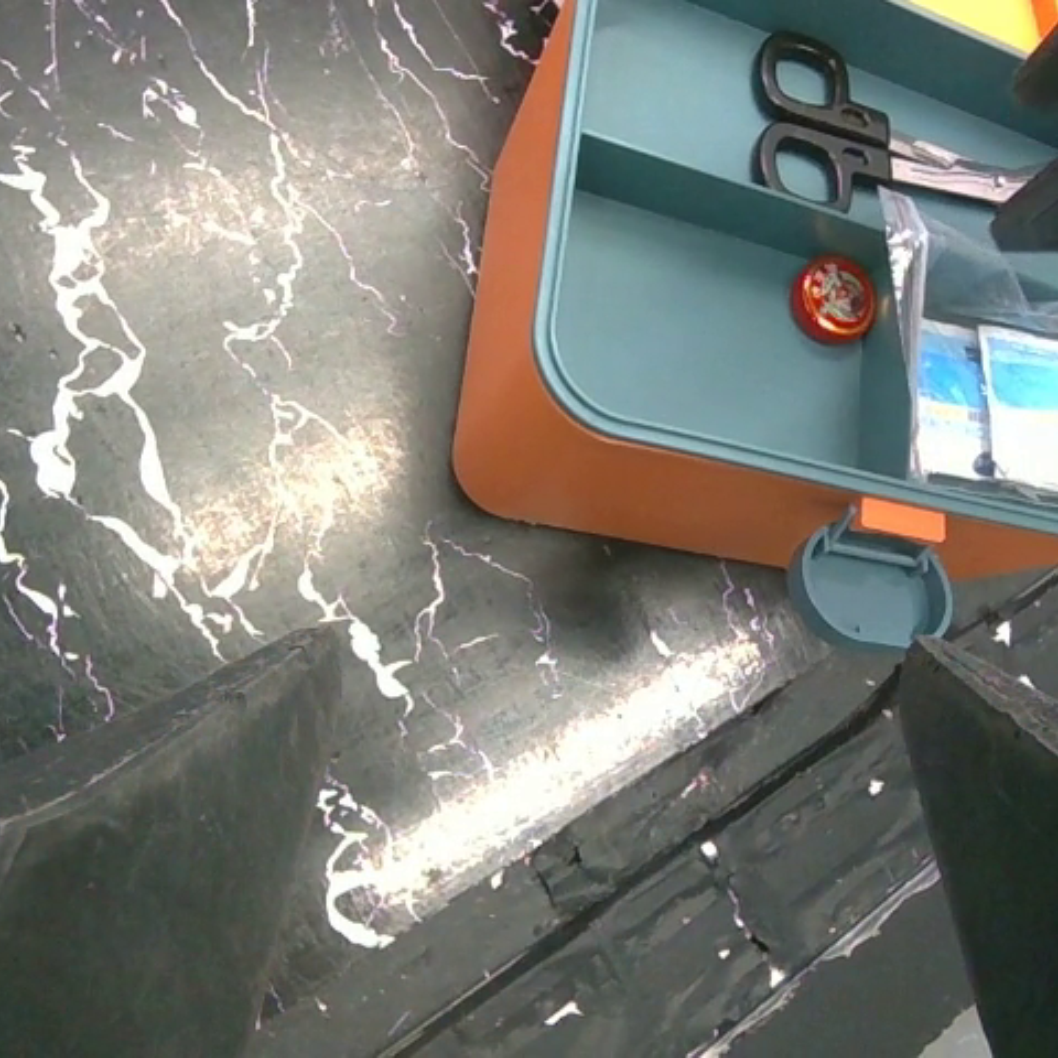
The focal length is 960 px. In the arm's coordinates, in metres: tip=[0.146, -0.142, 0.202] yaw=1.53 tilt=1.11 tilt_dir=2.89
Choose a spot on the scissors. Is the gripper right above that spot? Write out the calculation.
Scissors: pixel (838, 131)
Going straight down, the gripper lands at: (405, 690)
Gap right in the picture ≈ 0.106 m
Gap up in the picture ≈ 0.169 m
Picture right, in the arm's axes = (cos(yaw), sin(yaw)) = (cos(1.53), sin(1.53)) = (0.041, 0.999)
Picture up, in the arm's axes = (-sin(yaw), cos(yaw)) = (-0.999, 0.041)
Move = gap right × picture right + gap up × picture up = 0.106 × (0.041, 0.999) + 0.169 × (-0.999, 0.041) = (-0.164, 0.113) m
New position = tip + move = (0.146, -0.142) + (-0.164, 0.113) = (-0.018, -0.029) m
Length of the move = √((-0.164)² + 0.113²) = 0.199 m
Lined up (within 0.02 m)? 0.199 ≥ 0.02, so no
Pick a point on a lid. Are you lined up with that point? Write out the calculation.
Lid: pixel (871, 589)
Going straight down, the gripper lands at: (405, 690)
Gap right in the picture ≈ 0.108 m
Gap up in the picture ≈ 0.025 m
Picture right, in the arm's axes = (cos(yaw), sin(yaw)) = (cos(1.53), sin(1.53)) = (0.041, 0.999)
Picture up, in the arm's axes = (-sin(yaw), cos(yaw)) = (-0.999, 0.041)
Move = gap right × picture right + gap up × picture up = 0.108 × (0.041, 0.999) + 0.025 × (-0.999, 0.041) = (-0.021, 0.109) m
New position = tip + move = (0.146, -0.142) + (-0.021, 0.109) = (0.125, -0.033) m
Length of the move = √((-0.021)² + 0.109²) = 0.111 m
Lined up (within 0.02 m)? 0.111 ≥ 0.02, so no
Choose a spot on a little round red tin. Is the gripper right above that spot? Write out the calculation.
Little round red tin: pixel (832, 292)
Going straight down, the gripper lands at: (405, 690)
Gap right in the picture ≈ 0.099 m
Gap up in the picture ≈ 0.112 m
Picture right, in the arm's axes = (cos(yaw), sin(yaw)) = (cos(1.53), sin(1.53)) = (0.041, 0.999)
Picture up, in the arm's axes = (-sin(yaw), cos(yaw)) = (-0.999, 0.041)
Move = gap right × picture right + gap up × picture up = 0.099 × (0.041, 0.999) + 0.112 × (-0.999, 0.041) = (-0.108, 0.103) m
New position = tip + move = (0.146, -0.142) + (-0.108, 0.103) = (0.038, -0.039) m
Length of the move = √((-0.108)² + 0.103²) = 0.149 m
Lined up (within 0.02 m)? 0.149 ≥ 0.02, so no
